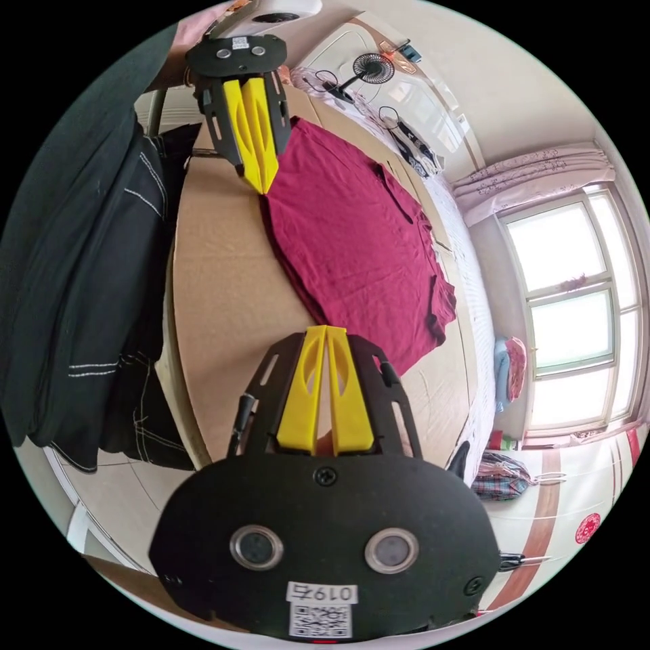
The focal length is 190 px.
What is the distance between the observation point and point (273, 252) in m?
0.275

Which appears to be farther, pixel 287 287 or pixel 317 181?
pixel 317 181

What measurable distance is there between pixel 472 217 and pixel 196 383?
3533 mm

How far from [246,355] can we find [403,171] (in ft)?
4.086

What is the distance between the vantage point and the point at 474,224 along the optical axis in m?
2.140

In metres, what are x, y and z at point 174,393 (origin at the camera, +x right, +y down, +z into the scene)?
(-0.169, 0.073, 0.169)

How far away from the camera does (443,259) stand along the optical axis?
2.864 feet

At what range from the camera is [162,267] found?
18.6 cm

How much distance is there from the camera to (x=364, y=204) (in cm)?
43.6

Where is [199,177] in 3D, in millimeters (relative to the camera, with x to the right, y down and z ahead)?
(-206, -250, 215)

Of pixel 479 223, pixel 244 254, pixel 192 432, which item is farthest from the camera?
pixel 479 223

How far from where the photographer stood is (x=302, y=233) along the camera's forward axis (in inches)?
11.90

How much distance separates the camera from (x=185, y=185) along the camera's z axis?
202 millimetres

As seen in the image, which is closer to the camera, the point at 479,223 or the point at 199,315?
the point at 199,315

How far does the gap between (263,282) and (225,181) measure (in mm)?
204

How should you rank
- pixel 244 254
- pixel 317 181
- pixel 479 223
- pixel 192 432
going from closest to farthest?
1. pixel 192 432
2. pixel 244 254
3. pixel 317 181
4. pixel 479 223

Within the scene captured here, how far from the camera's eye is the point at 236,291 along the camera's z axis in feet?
0.768

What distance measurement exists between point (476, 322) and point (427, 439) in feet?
4.516

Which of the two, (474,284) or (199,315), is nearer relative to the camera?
(199,315)

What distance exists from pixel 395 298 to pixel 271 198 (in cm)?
33.8

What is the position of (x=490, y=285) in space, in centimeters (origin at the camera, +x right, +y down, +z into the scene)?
(258.4, -67.1, 224.6)

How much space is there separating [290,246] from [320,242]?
6.6cm

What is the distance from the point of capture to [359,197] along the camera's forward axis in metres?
0.430
